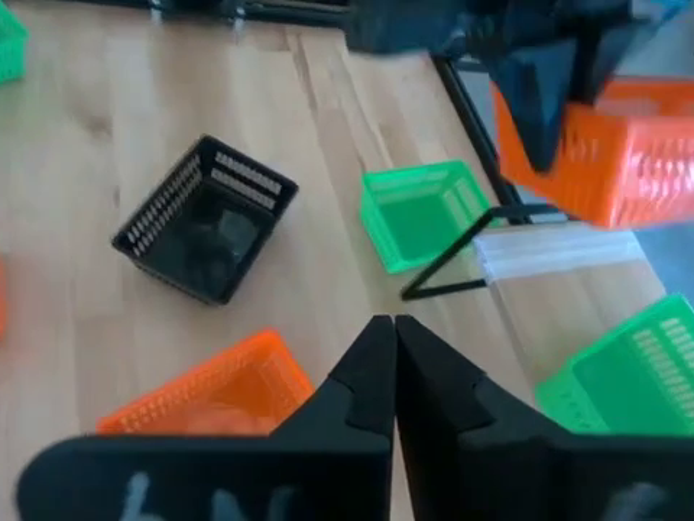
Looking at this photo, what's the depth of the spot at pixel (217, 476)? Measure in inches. 1.4 inches
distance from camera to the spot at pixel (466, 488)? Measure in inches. 2.4 inches
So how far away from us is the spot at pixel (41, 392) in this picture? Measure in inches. 14.7 inches
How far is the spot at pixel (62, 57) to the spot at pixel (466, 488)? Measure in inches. 24.9 inches
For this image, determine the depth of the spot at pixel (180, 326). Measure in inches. 17.1 inches
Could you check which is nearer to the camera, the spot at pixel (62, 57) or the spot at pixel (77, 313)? the spot at pixel (77, 313)
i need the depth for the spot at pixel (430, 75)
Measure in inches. 28.9 inches
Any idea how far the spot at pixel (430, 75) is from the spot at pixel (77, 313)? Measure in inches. 23.3 inches
